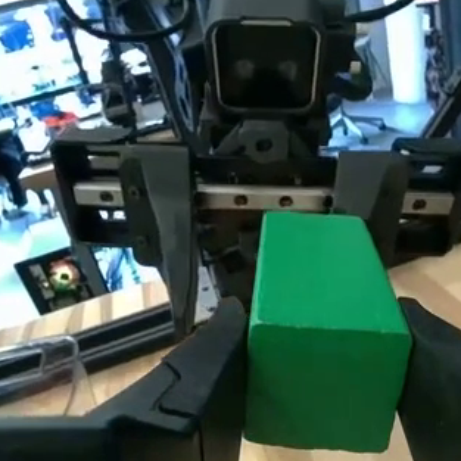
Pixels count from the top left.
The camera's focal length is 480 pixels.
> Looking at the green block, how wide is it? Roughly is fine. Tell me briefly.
My estimate is 3 centimeters.
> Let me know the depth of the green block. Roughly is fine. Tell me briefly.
Depth: 8 centimeters.
